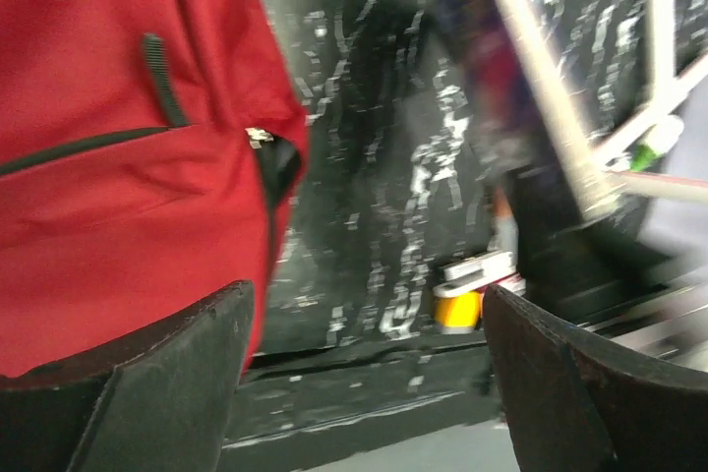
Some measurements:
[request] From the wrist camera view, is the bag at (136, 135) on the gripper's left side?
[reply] yep
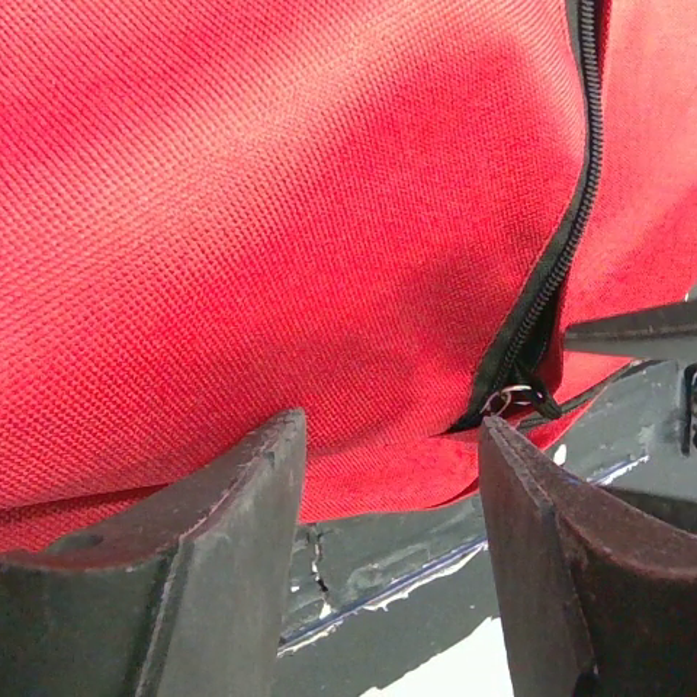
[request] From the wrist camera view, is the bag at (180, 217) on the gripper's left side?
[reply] yep
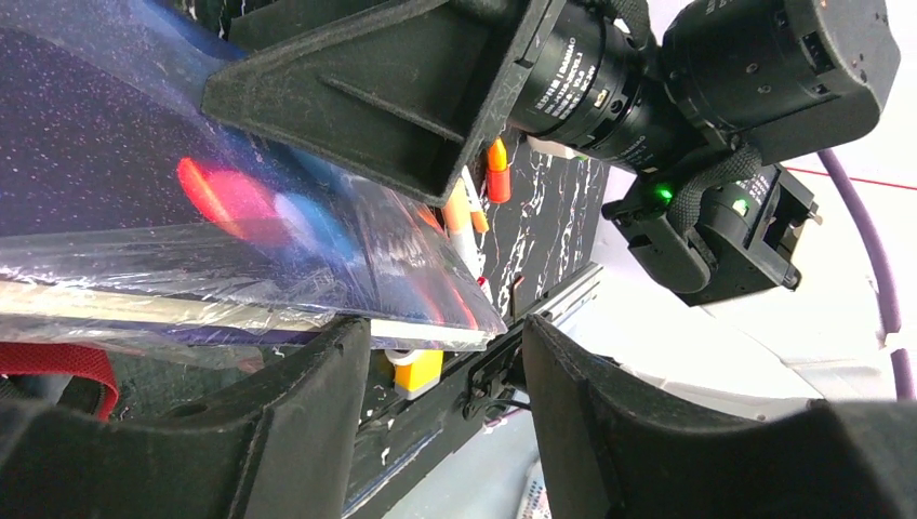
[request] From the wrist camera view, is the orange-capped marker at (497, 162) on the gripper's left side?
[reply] nope
